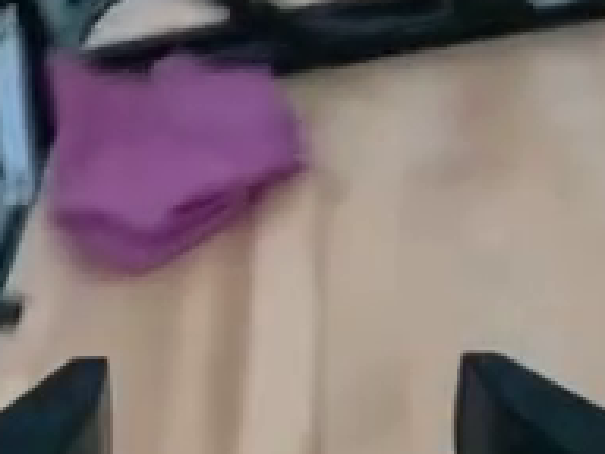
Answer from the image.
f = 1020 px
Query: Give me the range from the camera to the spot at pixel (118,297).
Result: Roughly 68 centimetres.
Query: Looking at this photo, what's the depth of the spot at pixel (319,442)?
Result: Roughly 56 centimetres.
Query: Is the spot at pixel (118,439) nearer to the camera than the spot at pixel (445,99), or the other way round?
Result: The spot at pixel (118,439).
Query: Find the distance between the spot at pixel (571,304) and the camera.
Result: Roughly 59 centimetres.
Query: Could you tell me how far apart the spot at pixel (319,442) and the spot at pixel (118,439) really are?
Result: Roughly 12 centimetres.
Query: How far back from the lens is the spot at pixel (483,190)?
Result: Roughly 68 centimetres.
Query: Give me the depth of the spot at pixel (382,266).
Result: Roughly 65 centimetres.
